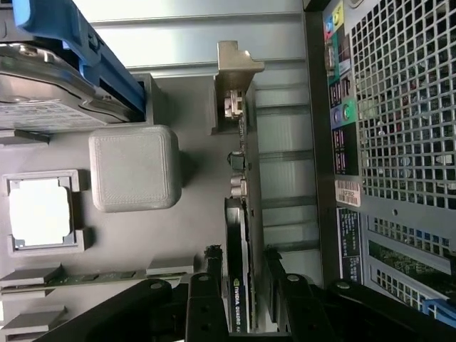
| the grey block breadth | 2.9 cm |
| less depth (the blue bracket vs the gpu) | The blue bracket |
| camera range to the grey block | 9.3 cm |
